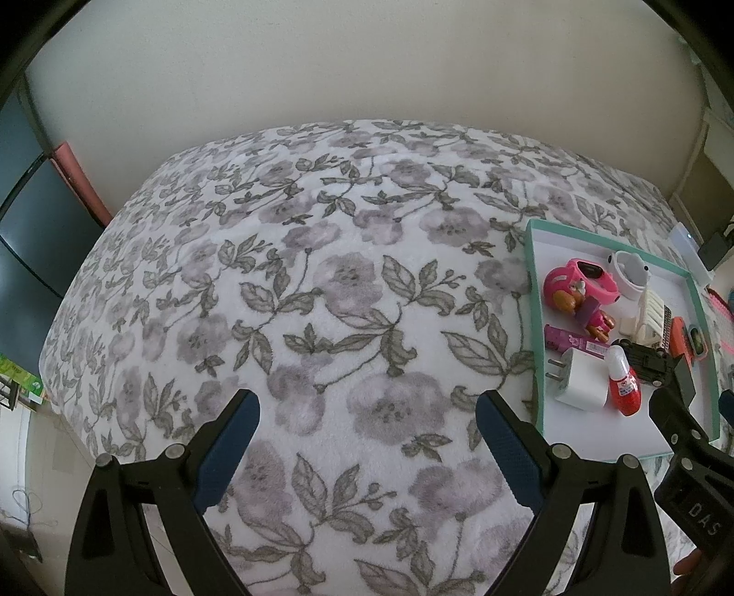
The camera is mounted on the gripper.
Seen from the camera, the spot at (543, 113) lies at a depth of 0.350 m.
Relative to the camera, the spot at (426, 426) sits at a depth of 0.197 m.
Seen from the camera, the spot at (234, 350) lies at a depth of 0.248 m.
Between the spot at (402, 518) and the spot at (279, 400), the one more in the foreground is the spot at (402, 518).
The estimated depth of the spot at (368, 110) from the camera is 0.460 m.
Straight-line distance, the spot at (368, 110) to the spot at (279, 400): 0.545 m.
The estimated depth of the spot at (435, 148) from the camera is 0.374 m.
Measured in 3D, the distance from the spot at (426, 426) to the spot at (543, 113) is 0.573 m.
